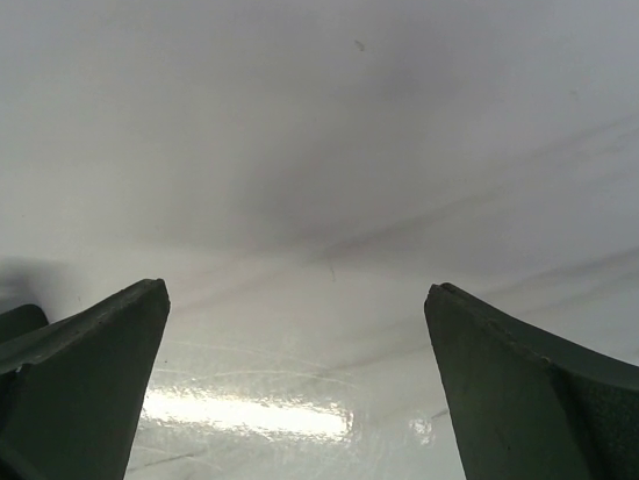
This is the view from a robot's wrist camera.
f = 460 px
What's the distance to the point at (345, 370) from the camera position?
20.1 centimetres
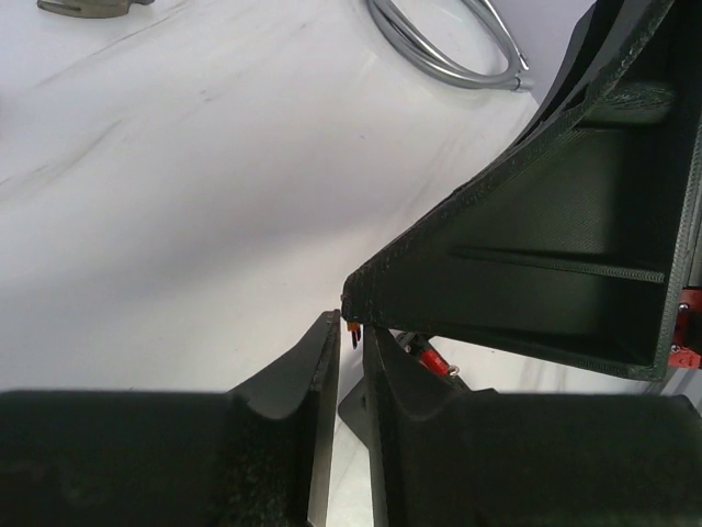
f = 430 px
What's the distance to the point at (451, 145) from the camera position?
46.5 centimetres
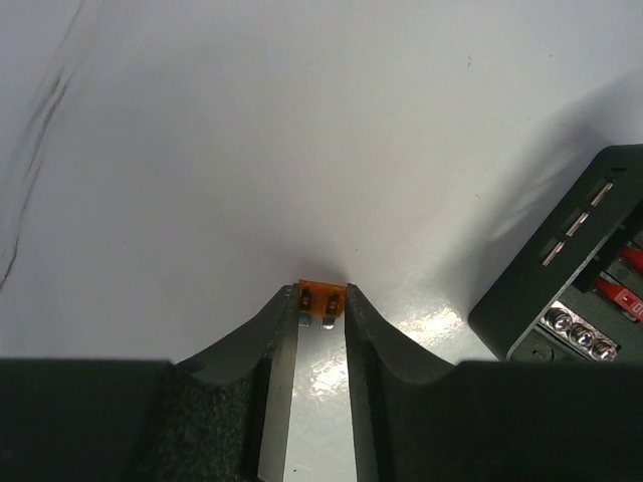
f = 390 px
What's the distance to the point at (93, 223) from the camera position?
14.5 centimetres
